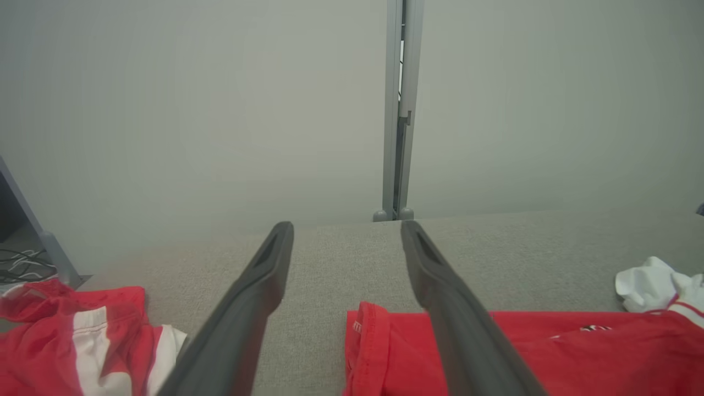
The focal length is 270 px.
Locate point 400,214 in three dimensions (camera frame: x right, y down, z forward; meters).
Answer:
(0.136, 0.009, 0.772)

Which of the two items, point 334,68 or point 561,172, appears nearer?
point 334,68

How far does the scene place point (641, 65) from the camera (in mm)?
604

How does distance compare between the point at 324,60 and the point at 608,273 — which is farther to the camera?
the point at 324,60

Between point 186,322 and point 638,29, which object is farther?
point 638,29

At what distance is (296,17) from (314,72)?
0.105 metres

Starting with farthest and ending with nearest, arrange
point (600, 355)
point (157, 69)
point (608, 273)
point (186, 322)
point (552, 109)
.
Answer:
point (552, 109) → point (157, 69) → point (608, 273) → point (186, 322) → point (600, 355)

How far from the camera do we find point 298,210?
735mm

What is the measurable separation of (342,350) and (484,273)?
0.192 metres

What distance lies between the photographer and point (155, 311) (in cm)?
29.3

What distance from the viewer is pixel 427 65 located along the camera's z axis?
600 millimetres

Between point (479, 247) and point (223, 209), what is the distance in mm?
625

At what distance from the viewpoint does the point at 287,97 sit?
601 mm

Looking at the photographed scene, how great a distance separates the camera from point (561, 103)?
2.117ft

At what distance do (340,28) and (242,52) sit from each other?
8.25 inches

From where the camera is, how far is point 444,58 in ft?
1.950

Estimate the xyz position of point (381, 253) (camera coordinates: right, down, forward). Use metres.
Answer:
(0.040, 0.058, 0.372)

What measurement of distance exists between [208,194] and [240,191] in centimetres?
8.5

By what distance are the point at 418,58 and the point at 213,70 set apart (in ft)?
1.458

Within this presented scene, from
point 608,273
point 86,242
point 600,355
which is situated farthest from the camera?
point 86,242

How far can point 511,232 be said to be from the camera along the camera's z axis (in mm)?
412

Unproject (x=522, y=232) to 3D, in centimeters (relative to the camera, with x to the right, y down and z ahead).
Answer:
(26.1, 3.2, 41.1)

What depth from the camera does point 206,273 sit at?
0.351 m
